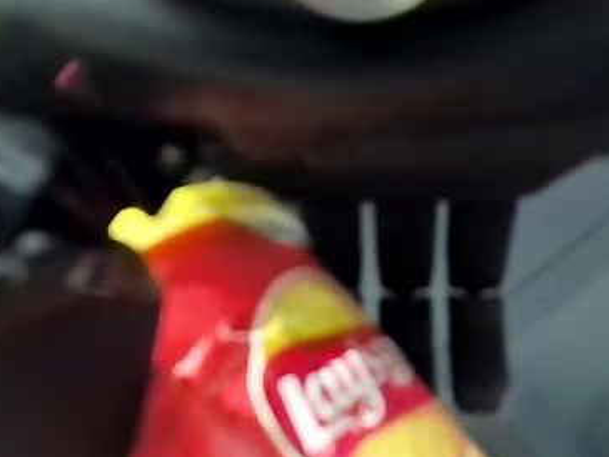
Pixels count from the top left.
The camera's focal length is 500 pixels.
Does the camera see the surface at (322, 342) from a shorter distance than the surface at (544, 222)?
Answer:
yes
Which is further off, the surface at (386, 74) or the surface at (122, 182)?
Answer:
When the surface at (386, 74) and the surface at (122, 182) are compared by camera distance, the farther is the surface at (122, 182).
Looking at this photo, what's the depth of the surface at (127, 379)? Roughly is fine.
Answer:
In this image, the depth of the surface at (127, 379) is roughly 85 millimeters.
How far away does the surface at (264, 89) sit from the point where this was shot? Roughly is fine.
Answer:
The estimated depth of the surface at (264, 89) from the camera is 67 millimeters.
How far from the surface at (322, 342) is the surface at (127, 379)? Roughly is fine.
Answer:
The distance separating the surface at (127, 379) and the surface at (322, 342) is roughly 32 millimeters.
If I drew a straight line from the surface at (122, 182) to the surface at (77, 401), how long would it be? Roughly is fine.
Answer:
The surface at (122, 182) and the surface at (77, 401) sit about 35 millimeters from each other.
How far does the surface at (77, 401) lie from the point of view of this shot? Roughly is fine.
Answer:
Measured from the camera, the surface at (77, 401) is 82 millimeters away.
